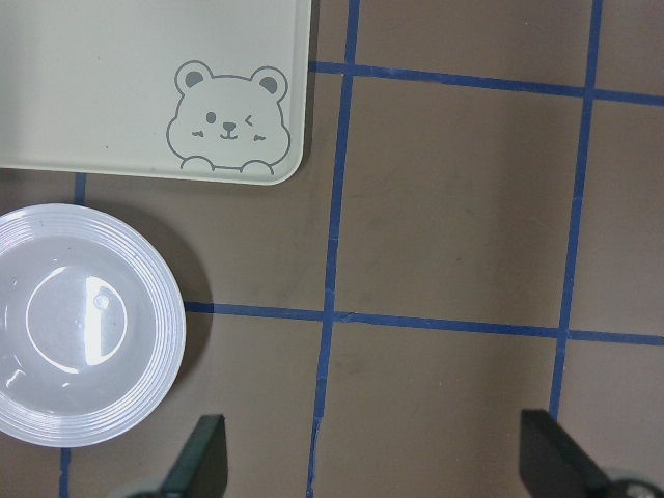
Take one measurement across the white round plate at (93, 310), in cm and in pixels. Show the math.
Real size ≈ 21.6 cm
Edge pixels: (92, 210), (92, 443)
Apparent size = 443 - 210 = 233 px
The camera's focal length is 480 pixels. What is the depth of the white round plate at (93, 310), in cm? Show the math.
Distance = focal length * real size / apparent size = 480 * 21.6 / 233 = 44.5 cm
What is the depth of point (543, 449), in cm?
13.0
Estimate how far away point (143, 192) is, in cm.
46.0
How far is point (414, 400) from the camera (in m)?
0.487
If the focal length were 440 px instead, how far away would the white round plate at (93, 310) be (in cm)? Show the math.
Distance = focal length * real size / apparent size = 440 * 21.6 / 233 = 40.8 cm
